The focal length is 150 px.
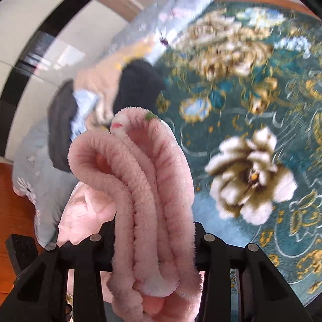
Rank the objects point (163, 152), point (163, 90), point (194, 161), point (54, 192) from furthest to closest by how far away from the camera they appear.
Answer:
point (54, 192) > point (163, 90) > point (194, 161) > point (163, 152)

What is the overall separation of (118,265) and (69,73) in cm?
175.2

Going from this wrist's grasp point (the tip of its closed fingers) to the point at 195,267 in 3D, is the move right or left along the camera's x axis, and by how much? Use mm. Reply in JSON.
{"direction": "right", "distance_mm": 28}

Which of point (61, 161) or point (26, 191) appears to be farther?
point (26, 191)

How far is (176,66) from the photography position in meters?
0.413

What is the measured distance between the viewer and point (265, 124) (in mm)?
220

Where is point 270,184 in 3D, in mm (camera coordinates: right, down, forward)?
(175, 34, 193)

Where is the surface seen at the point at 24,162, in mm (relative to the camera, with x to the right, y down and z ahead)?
(-958, -7, 744)

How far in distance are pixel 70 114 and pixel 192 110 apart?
32.5 cm

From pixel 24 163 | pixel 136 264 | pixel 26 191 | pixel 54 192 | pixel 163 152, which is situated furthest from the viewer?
pixel 26 191

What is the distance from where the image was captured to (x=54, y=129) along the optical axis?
381mm

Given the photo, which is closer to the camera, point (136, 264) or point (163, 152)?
point (136, 264)

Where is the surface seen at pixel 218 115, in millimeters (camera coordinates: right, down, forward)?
(119, -96, 287)

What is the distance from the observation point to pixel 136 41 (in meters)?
0.558

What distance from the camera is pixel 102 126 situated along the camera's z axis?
1.339 feet

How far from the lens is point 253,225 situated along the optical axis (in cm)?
19.1

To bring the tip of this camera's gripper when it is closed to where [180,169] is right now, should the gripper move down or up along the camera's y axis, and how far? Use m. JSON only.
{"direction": "up", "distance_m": 0.039}

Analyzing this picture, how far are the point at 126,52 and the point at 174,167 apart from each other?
0.529 meters

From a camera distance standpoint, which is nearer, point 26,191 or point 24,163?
point 24,163

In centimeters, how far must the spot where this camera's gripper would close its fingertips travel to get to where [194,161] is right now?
18.9

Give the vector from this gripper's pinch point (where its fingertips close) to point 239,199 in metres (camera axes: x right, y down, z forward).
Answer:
(0.137, 0.017, 0.093)

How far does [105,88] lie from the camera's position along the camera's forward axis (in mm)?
393

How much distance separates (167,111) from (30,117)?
1680 mm

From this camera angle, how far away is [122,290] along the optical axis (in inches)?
2.30

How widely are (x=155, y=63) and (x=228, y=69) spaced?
30.5cm

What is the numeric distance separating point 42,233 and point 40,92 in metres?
1.375

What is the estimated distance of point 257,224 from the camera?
0.187 meters
